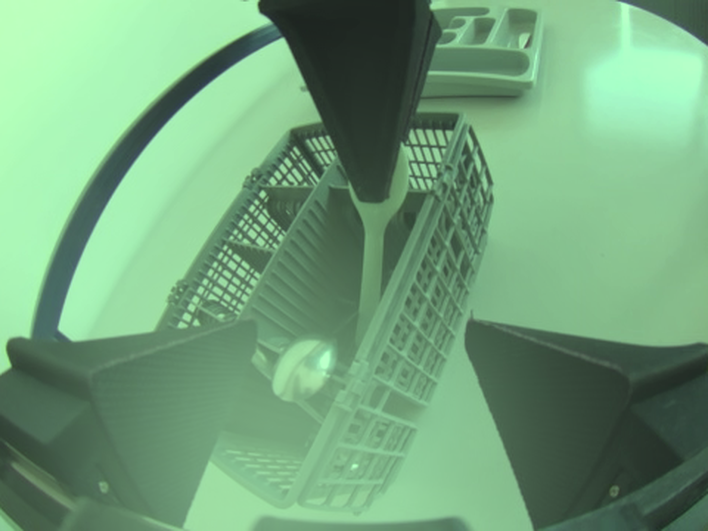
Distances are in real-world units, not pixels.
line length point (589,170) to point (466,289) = 17.9 cm.
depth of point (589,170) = 24.2 cm.
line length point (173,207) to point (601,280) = 68.3 cm.
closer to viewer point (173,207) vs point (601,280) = Point (601,280).
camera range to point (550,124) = 28.9 cm.
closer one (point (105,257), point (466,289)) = Point (466,289).
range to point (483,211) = 20.9 cm.
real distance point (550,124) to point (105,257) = 74.8 cm.
